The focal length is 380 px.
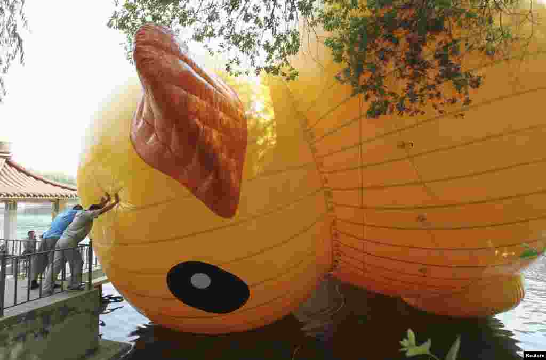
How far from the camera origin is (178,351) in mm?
5711

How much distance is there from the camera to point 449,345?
5977 mm

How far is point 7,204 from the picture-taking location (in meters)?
10.6

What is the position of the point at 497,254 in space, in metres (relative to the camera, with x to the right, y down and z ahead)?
(2.65, 0.88, 4.49)

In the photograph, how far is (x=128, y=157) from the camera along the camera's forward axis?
15.5 feet

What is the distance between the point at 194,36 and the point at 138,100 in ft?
3.68

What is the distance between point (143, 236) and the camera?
15.2 ft

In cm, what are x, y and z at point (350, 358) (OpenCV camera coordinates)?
(115, 266, 569)

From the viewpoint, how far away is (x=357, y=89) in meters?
4.21

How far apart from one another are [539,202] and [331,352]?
139 inches

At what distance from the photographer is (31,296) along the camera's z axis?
516 cm

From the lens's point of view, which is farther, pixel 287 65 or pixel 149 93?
pixel 287 65

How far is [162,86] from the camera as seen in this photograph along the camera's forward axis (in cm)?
373

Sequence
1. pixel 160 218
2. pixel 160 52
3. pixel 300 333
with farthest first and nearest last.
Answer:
pixel 300 333 > pixel 160 218 > pixel 160 52

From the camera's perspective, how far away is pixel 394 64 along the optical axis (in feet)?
13.8

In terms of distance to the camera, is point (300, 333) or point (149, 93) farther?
point (300, 333)

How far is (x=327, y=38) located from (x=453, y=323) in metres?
5.35

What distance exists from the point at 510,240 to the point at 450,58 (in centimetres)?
219

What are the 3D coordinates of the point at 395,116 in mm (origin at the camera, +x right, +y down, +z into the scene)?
(1402, -730, 4367)

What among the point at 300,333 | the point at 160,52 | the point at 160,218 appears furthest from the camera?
the point at 300,333

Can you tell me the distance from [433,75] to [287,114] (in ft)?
6.02

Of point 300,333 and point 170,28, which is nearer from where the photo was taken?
point 170,28

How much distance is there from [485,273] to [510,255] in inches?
16.1
